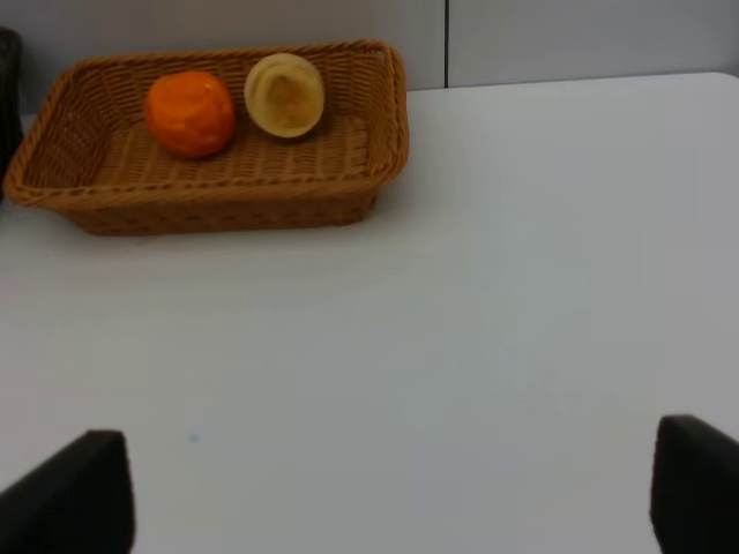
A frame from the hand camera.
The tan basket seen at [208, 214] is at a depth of 20.1in.
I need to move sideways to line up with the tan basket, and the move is 4.7in left.
